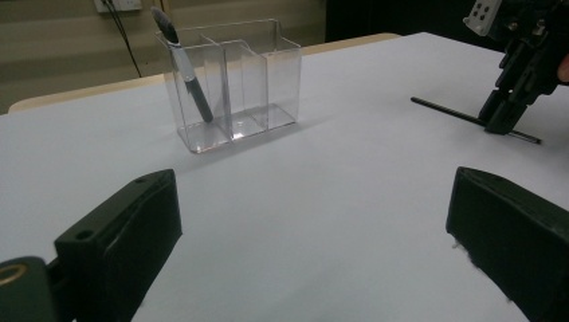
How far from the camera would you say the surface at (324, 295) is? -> Approximately 17 centimeters
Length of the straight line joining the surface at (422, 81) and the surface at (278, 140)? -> Approximately 28 centimeters
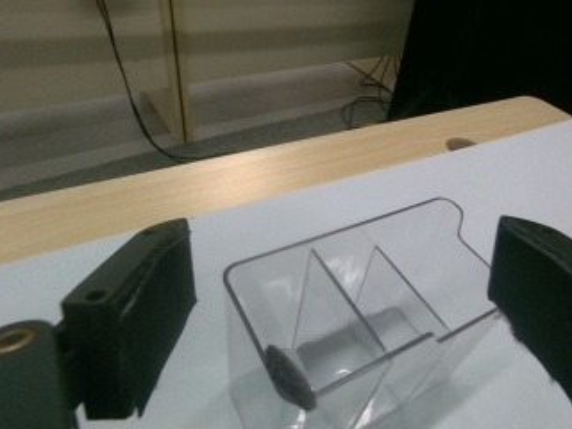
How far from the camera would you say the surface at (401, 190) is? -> Approximately 37 centimeters
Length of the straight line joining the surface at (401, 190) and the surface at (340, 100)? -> Approximately 169 centimeters
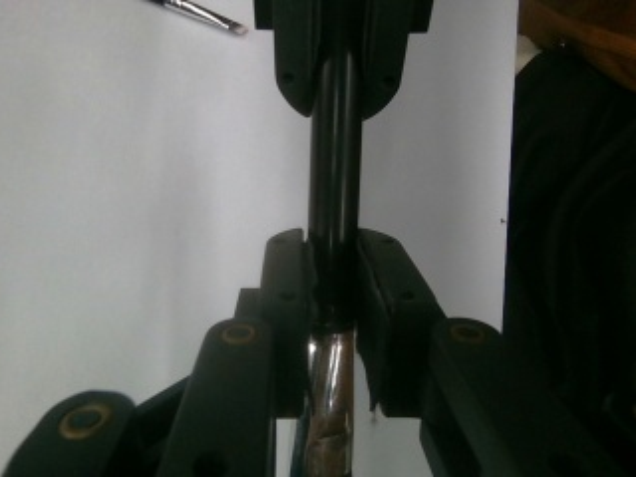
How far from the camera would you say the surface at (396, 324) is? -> Approximately 7 centimeters
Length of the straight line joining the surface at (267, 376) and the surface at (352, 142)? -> Approximately 5 centimeters
